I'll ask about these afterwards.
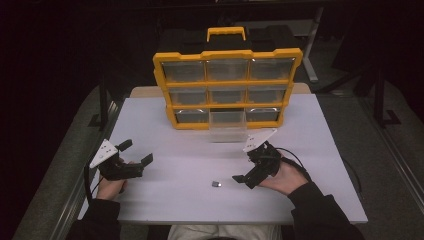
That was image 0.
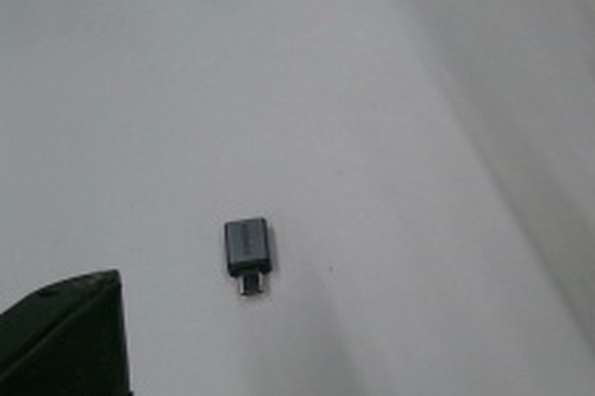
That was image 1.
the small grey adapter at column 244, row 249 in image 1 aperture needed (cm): 1.5
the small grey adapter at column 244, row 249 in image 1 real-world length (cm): 2.7
